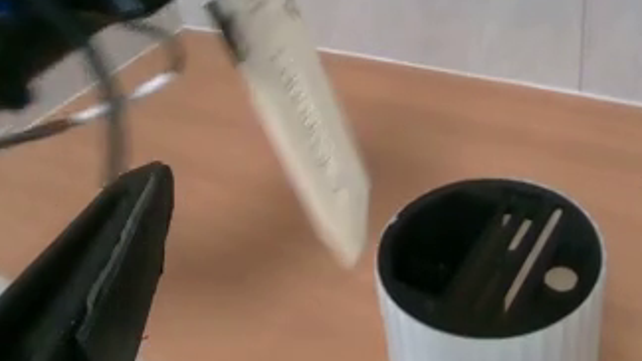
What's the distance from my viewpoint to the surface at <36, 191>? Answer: 100.5 cm
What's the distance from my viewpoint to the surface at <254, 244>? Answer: 78.5 cm
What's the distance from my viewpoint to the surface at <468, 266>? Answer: 42.0 cm
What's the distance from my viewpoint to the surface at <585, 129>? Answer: 82.1 cm
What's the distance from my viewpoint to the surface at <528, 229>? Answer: 43.5 cm
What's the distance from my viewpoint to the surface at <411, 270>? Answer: 44.3 cm
